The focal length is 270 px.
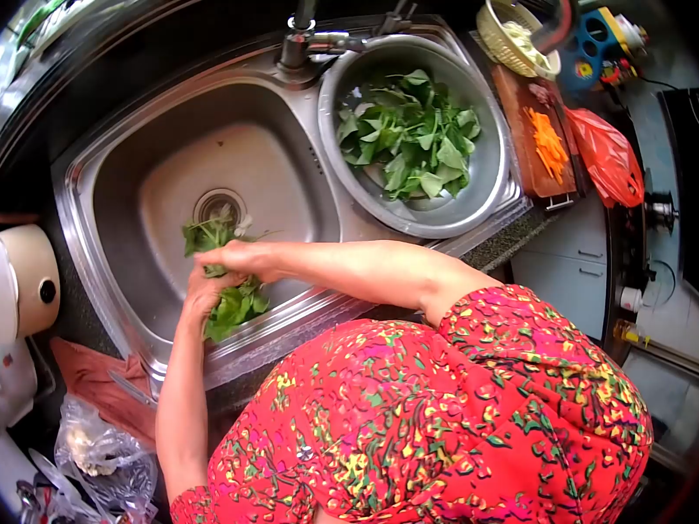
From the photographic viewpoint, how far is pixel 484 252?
429 mm

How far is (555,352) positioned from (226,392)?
1.341 ft

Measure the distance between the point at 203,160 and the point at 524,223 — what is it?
2.129ft

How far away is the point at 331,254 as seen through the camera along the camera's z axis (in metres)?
0.293

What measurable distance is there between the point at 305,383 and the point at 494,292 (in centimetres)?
17.0

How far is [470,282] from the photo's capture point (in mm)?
246

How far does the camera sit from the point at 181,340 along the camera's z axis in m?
0.286

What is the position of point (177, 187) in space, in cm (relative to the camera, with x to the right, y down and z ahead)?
(-33.6, -14.8, 43.4)

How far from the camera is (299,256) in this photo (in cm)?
30.5

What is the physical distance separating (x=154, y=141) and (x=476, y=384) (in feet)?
1.959

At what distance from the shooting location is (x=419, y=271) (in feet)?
0.851

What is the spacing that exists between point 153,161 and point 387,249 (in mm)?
470

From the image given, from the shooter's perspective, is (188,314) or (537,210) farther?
(537,210)

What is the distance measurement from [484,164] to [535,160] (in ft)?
0.388

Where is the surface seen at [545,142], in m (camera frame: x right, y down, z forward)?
(0.395, -0.239, 0.391)

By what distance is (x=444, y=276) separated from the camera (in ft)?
0.823

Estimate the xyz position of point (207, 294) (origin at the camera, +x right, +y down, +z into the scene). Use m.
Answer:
(-0.191, 0.043, 0.323)

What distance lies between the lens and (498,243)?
1.433ft

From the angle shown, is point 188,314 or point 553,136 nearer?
point 188,314

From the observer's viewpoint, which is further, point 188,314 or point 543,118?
point 543,118

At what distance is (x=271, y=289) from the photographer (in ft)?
1.613
